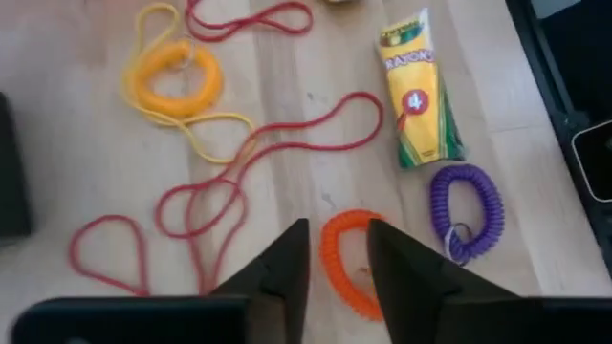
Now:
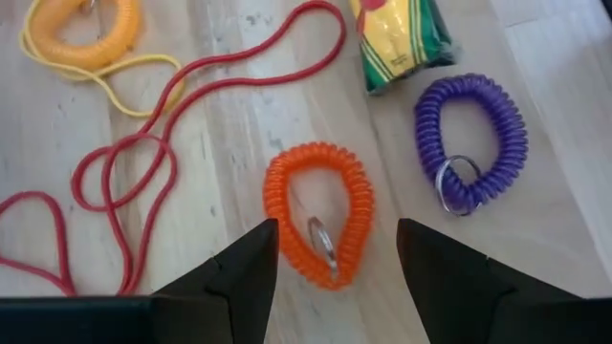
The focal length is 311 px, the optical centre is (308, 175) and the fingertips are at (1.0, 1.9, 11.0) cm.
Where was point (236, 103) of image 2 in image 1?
[296, 162]
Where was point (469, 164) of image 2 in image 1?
[466, 229]
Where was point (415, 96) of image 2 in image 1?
[430, 175]
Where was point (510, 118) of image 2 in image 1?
[494, 200]
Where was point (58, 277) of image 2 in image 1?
[137, 288]
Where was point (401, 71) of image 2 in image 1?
[428, 160]
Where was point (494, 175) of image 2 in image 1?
[482, 238]
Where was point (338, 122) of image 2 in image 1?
[374, 187]
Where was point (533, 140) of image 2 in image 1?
[507, 216]
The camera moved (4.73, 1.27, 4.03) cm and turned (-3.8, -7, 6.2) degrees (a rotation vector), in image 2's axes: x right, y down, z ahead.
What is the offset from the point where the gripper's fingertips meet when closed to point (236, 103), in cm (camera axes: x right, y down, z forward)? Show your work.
Match in image 1: (296, 162)
Lens distortion: small
Corrected for the turn = (296, 162) rotated by (3.8, 7, -6.2) degrees = (332, 141)
Parallax in x = 332 - 236 = 96 px
Pixels from centre = 332 - 308 = 24 px
Depth = (focal length * move right - pixels from centre * move ahead) / parallax = (311 * 4.73 - 24 * 4.03) / 96 = (1471.03 - 96.72) / 96 = 1374.31 / 96 = 14.3 cm
Right of the camera = (x - centre x) * depth / focal length = (236 - 308) * 14.3 / 311 = -3.3 cm
Down from the camera = (y - centre y) * depth / focal length = (103 - 175) * 14.3 / 311 = -3.3 cm
From the fingertips = (right, down, depth) - fingertips = (-3.3, -3.3, 14.3) - (1.0, 1.9, 11.0) = (-4.3, -5.2, 3.3) cm
If I closed now, would that point be between the fingertips? no
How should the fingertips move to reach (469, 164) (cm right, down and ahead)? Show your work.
Match in image 1: (466, 229)
Lens distortion: small
Corrected for the turn = (466, 229) rotated by (3.8, 7, -6.2) degrees = (520, 191)
Parallax in x = 520 - 469 = 51 px
Pixels from centre = 520 - 308 = 212 px
Depth = (focal length * move right - pixels from centre * move ahead) / parallax = (311 * 4.73 - 212 * 4.03) / 51 = (1471.03 - 854.36) / 51 = 616.67 / 51 = 12.1 cm
Right of the camera = (x - centre x) * depth / focal length = (469 - 308) * 12.1 / 311 = 6.3 cm
Down from the camera = (y - centre y) * depth / focal length = (164 - 175) * 12.1 / 311 = -0.4 cm
From the fingertips = (right, down, depth) - fingertips = (6.3, -0.4, 12.1) - (1.0, 1.9, 11.0) = (5.3, -2.3, 1.1) cm
If I closed now, would that point be between the fingertips? no
